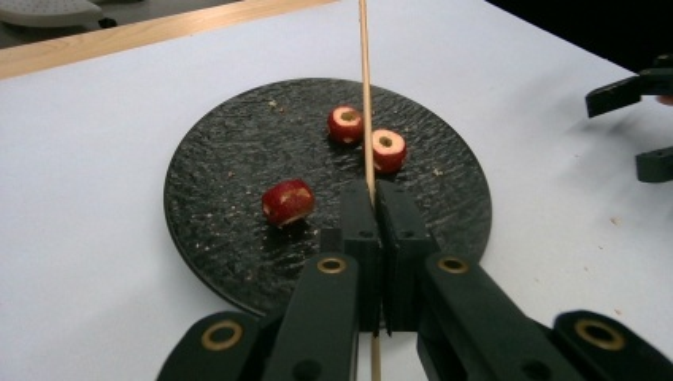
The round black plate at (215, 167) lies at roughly 23 cm from the camera.
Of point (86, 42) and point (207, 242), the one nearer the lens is point (207, 242).
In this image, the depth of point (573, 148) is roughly 30 cm.
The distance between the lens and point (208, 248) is 19 cm.
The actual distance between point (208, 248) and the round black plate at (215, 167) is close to 6 cm.
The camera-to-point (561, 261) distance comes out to 23 cm.
